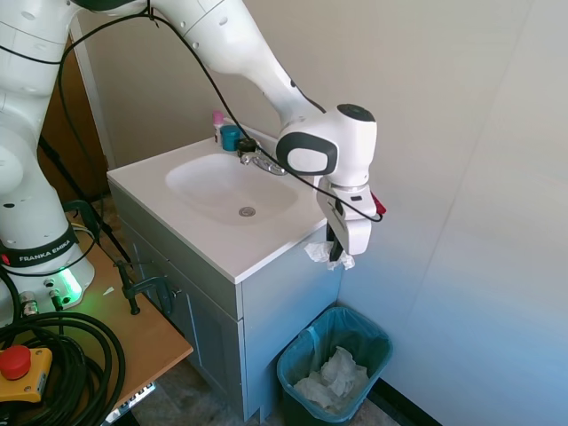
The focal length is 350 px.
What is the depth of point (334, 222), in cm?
71.4
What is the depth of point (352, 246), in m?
0.649
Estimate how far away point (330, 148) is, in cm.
58.9
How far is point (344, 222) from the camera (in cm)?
63.7
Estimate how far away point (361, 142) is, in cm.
58.9
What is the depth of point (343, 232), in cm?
67.2
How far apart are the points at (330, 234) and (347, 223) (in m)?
0.139
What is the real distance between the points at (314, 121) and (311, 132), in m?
0.024
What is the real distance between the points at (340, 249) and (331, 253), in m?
0.023
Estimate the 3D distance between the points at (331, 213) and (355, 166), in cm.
14.0
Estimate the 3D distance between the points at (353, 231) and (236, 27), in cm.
38.1
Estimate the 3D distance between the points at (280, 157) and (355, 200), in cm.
15.6
